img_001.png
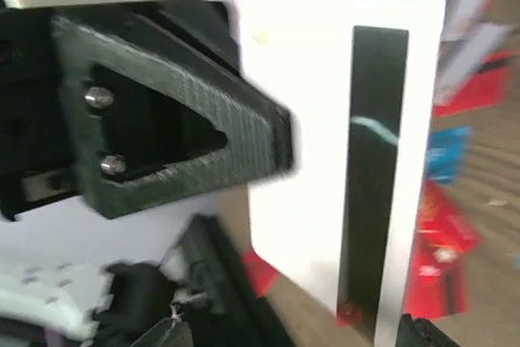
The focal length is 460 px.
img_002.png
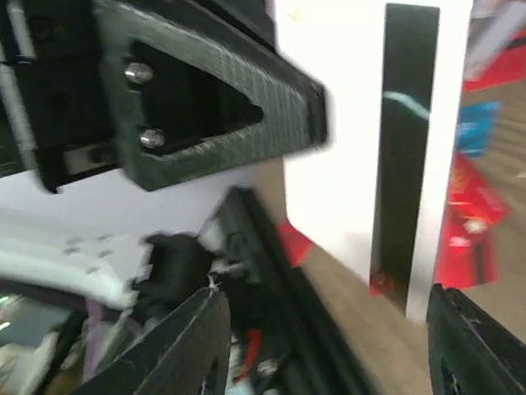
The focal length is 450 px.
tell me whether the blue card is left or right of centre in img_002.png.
Right
